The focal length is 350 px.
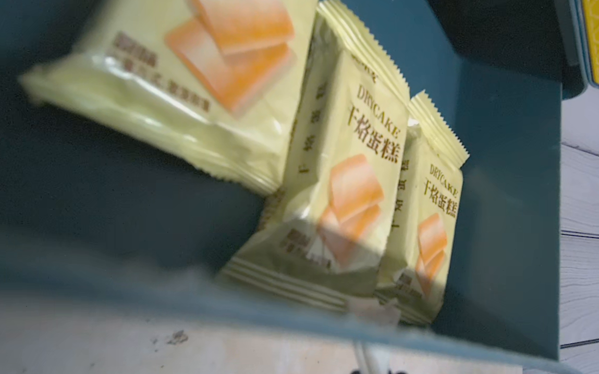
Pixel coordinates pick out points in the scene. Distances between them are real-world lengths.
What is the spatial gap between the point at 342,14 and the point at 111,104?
7.4 cm

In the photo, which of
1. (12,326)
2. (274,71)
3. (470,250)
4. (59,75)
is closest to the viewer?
(59,75)

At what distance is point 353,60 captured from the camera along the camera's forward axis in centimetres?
11.1

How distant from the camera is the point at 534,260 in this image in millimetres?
141

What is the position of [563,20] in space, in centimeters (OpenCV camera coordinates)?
(10.5, -6.3, 12.1)

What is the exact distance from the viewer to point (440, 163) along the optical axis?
0.15 m

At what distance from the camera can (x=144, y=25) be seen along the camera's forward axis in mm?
73

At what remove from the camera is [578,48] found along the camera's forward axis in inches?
5.08

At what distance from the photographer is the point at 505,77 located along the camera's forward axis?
165mm

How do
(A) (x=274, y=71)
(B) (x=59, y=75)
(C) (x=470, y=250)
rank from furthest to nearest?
(C) (x=470, y=250) > (A) (x=274, y=71) > (B) (x=59, y=75)

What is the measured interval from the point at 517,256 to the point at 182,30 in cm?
15.3

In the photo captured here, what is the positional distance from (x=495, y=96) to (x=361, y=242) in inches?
4.57

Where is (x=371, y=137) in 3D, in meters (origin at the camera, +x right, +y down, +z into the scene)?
(0.025, -0.016, 0.116)

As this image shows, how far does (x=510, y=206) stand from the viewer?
152mm

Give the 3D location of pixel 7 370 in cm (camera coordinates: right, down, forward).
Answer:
(-9.1, 5.4, 13.2)

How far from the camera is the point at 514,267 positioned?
0.477 feet

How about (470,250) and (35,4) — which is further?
(470,250)

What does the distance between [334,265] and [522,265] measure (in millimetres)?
96

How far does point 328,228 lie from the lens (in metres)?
0.10

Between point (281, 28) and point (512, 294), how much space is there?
0.14 m

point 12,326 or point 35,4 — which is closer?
point 35,4

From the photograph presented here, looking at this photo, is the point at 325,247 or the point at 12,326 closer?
the point at 325,247

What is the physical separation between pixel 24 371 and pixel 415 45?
191mm
